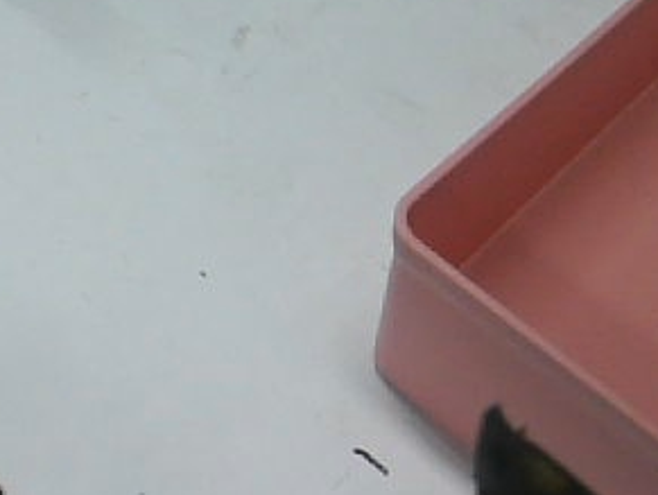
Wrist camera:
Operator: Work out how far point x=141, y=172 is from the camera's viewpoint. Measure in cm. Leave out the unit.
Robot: 48.3
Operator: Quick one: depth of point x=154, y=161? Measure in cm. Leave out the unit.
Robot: 48.8
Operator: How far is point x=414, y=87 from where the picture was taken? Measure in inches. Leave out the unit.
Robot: 21.0
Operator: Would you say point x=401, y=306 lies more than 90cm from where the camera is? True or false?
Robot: False
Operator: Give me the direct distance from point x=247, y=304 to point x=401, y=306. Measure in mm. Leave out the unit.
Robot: 85
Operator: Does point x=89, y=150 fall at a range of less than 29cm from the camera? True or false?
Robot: False
